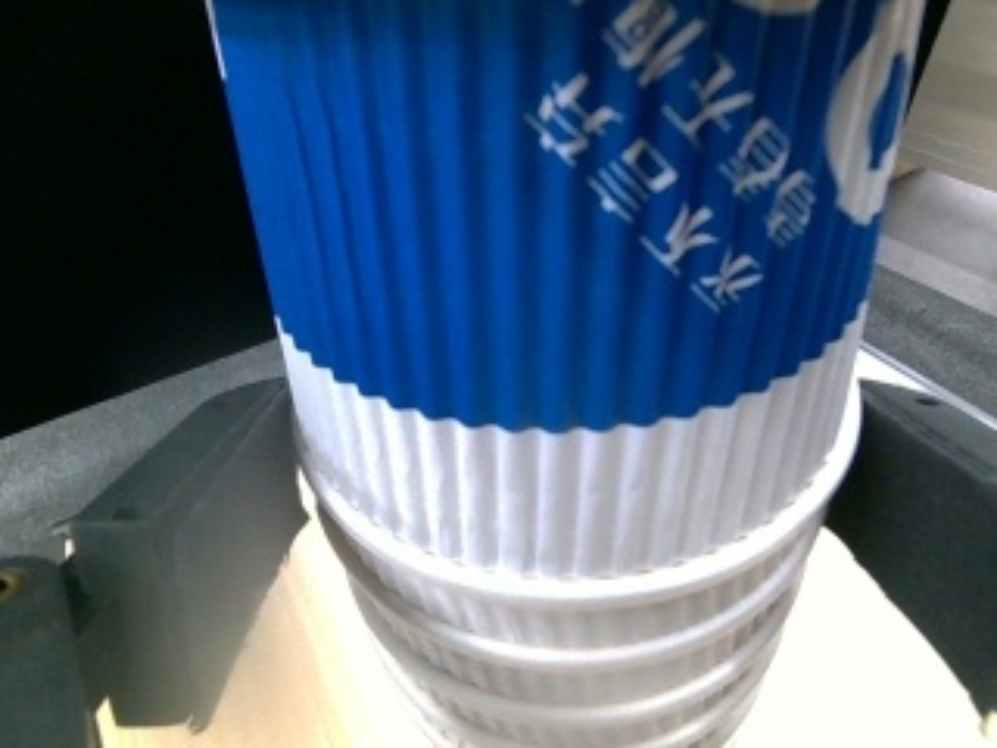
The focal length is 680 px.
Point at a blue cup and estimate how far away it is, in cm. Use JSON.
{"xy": [543, 201], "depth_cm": 4.3}
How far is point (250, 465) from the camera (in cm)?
7.8
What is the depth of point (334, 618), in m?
0.368
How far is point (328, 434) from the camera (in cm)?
6.5
